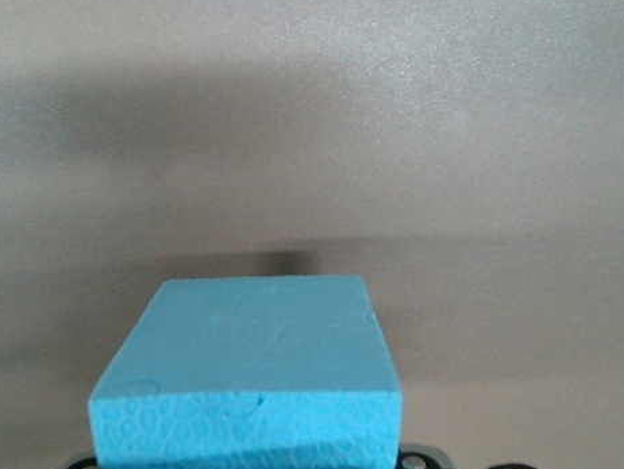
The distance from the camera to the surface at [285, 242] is 19.2 cm.
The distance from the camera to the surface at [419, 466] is 11.3 cm.
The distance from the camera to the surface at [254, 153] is 18.3 cm.
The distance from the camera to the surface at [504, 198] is 19.1 cm.
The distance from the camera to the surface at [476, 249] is 19.6 cm.
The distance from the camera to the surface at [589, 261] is 19.9 cm.
